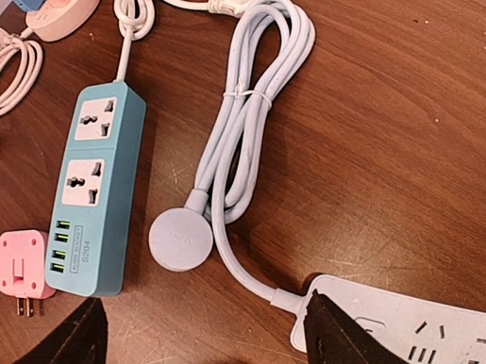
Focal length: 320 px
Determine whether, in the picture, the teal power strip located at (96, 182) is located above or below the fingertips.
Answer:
Above
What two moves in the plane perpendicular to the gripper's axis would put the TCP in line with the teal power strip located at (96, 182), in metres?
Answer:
0.074 metres left, 0.021 metres down
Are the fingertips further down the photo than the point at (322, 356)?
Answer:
No
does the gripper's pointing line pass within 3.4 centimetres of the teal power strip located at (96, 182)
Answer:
No
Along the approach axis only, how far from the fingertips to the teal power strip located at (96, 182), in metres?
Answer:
Approx. 0.120 metres
